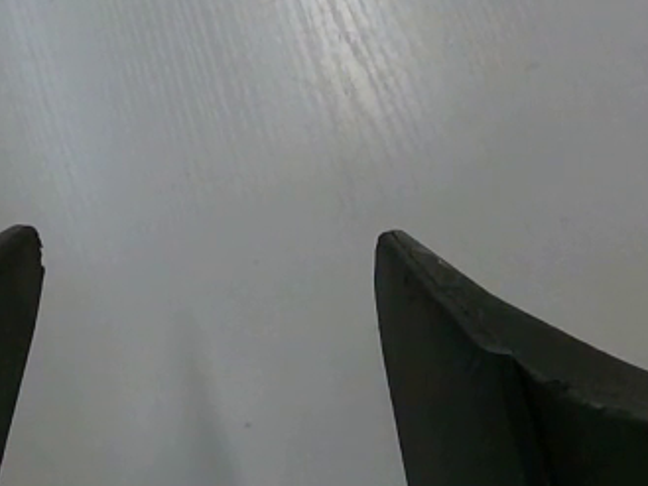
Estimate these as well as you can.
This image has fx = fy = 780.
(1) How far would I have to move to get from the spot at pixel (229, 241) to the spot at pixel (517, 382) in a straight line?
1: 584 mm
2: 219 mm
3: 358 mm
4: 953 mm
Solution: 2
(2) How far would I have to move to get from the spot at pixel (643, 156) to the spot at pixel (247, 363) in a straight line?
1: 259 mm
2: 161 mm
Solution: 2
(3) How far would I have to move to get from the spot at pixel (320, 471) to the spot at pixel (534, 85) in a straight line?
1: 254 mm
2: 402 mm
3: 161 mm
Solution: 3
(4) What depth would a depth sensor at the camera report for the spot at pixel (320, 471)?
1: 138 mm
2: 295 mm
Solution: 2
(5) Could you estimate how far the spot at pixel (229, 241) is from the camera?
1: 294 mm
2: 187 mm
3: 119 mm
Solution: 1
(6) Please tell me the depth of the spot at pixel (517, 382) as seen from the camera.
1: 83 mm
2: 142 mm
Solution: 1
